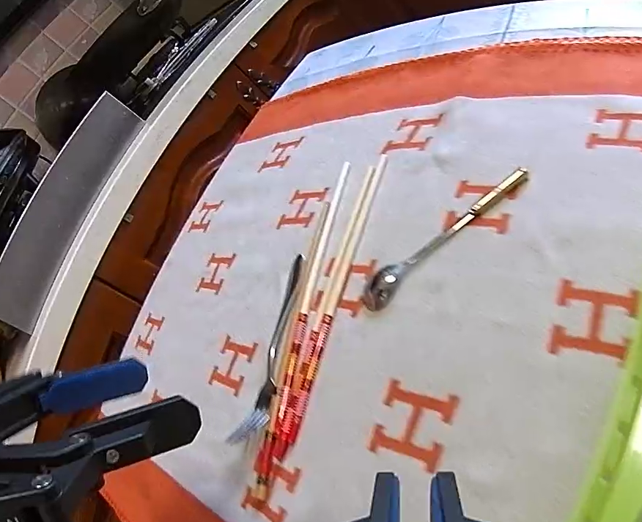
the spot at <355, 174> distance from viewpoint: 15.3 inches
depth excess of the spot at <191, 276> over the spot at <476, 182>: 7.0 inches
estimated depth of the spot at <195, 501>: 11.9 inches
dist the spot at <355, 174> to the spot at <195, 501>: 11.7 inches
